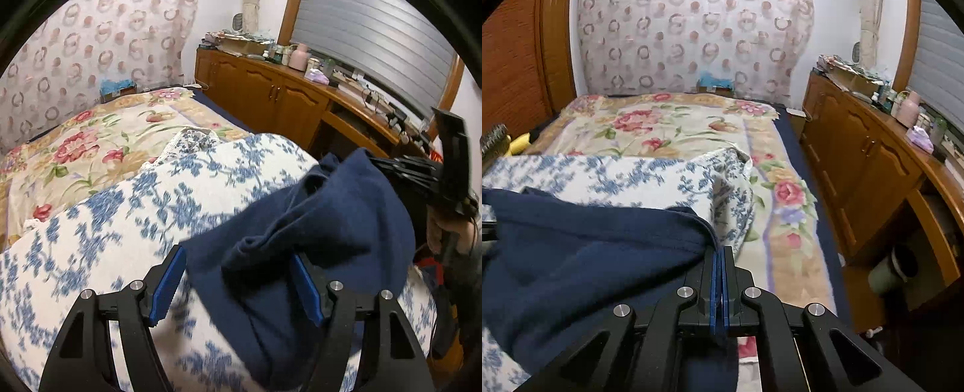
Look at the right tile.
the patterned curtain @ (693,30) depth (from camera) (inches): 54
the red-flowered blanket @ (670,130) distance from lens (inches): 35
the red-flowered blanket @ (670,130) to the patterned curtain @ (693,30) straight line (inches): 50
